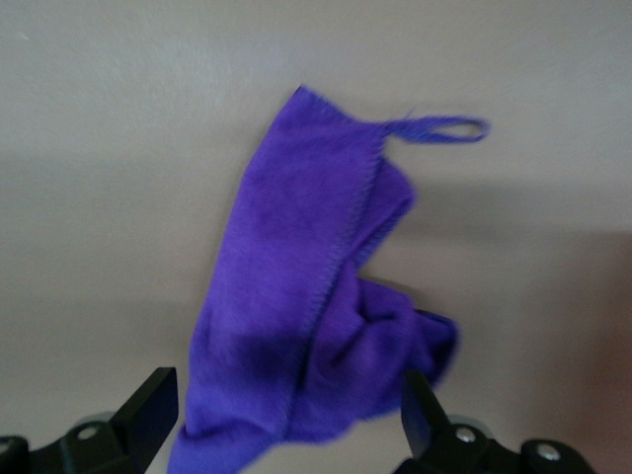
> From the point at (111, 152), how far is the point at (281, 357) (centimetres)?
13.6 cm
> How far is the point at (524, 317) from me, looking through this camera (centimetres)?
21.4 cm
> The point at (564, 198) — depth (centimetres)?
19.7 cm
> How long would a straight line from the point at (564, 198) to the point at (509, 59) be (centimetres)?
7.6 cm
> Range to the point at (281, 357) (centimetres)?
18.6 cm
> Give me the depth of the point at (445, 125). In centimetres, please.
18.9 cm
> What's the range from the camera to the point at (111, 152) (centimetres)?
19.6 cm
